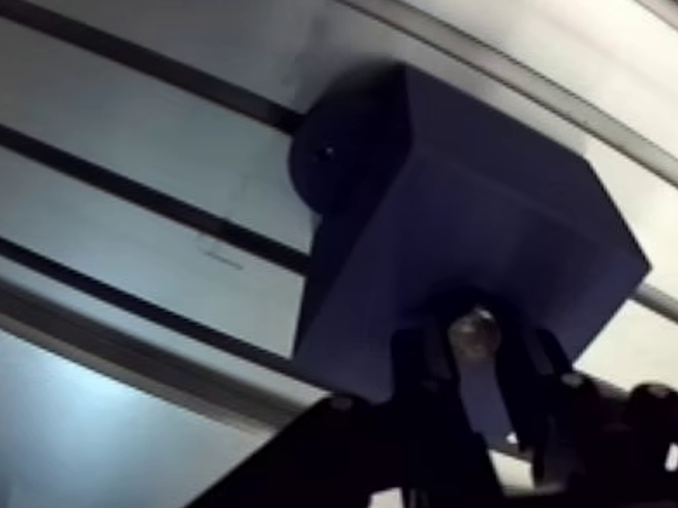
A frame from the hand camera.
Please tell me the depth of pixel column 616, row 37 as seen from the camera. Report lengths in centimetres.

20.5cm.

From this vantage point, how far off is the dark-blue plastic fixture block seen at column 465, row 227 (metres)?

0.164m.

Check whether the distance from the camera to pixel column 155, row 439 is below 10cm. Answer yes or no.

No.

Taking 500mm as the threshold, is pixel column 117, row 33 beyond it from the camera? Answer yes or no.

No.

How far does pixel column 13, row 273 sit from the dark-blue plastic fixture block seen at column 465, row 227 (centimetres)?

20.1cm.

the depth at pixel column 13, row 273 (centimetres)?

26.5cm.

